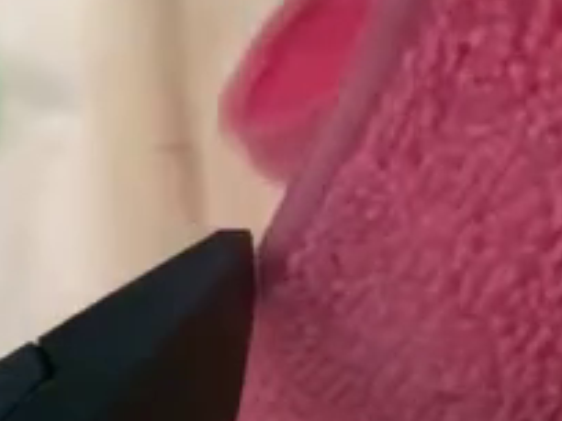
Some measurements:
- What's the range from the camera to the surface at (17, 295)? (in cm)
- 34.5 centimetres.
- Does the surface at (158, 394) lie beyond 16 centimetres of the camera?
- No.
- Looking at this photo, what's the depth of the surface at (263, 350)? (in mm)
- 110 millimetres.
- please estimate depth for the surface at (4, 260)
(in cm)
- 35.2 centimetres.
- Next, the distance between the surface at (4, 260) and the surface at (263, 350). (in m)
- 0.261 metres.
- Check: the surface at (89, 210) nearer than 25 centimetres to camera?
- No.
